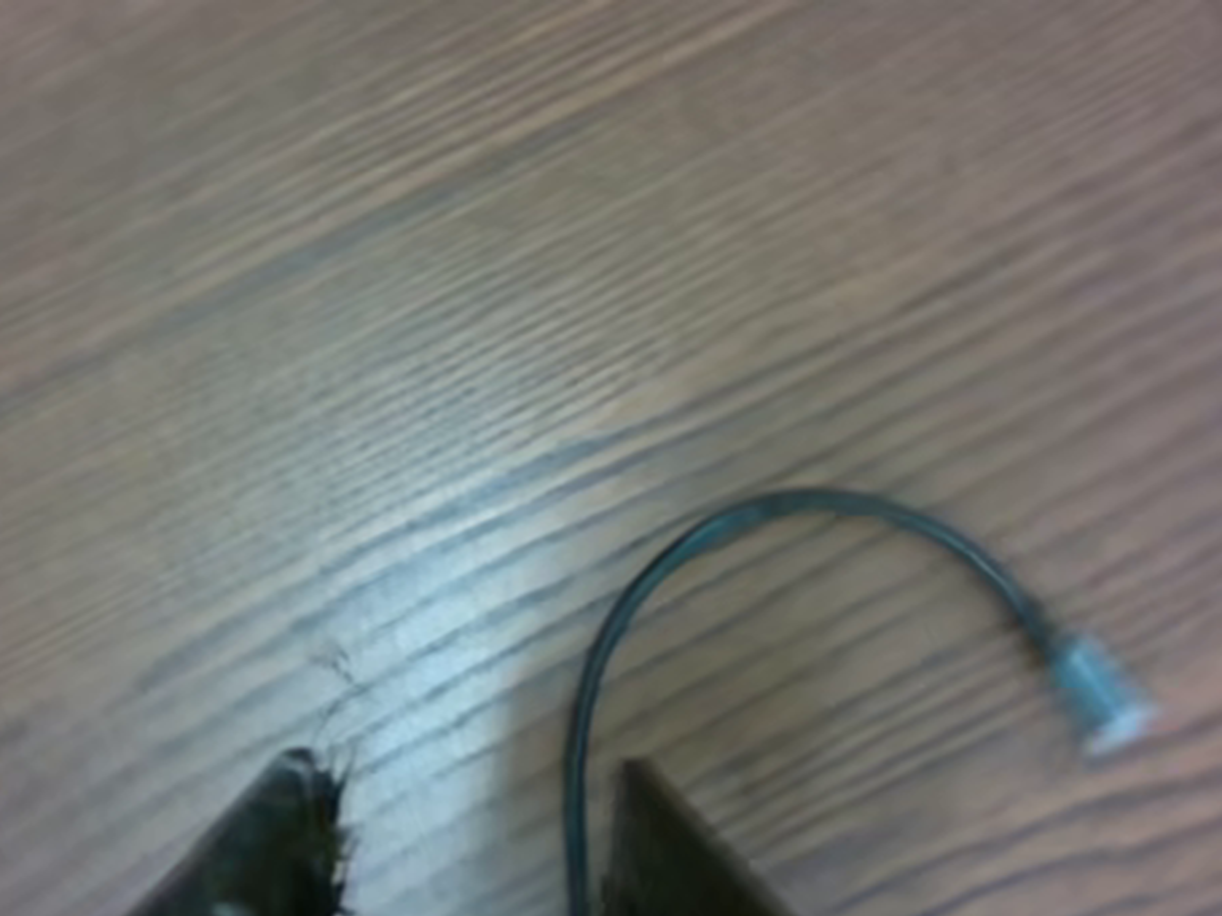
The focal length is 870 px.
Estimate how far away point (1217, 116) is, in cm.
23.0
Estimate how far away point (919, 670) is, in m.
0.216
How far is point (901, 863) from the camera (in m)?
0.210
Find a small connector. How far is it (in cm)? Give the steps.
Location: (1102, 697)
Opposite edges: (1076, 631), (1125, 741)
Size in the image = sqrt((1125 - 1076)**2 + (741 - 631)**2) = 120 px
Actual size ~ 2.8 cm
Depth = focal length * actual size / size in the image = 870 * 2.8 / 120 = 20.3 cm
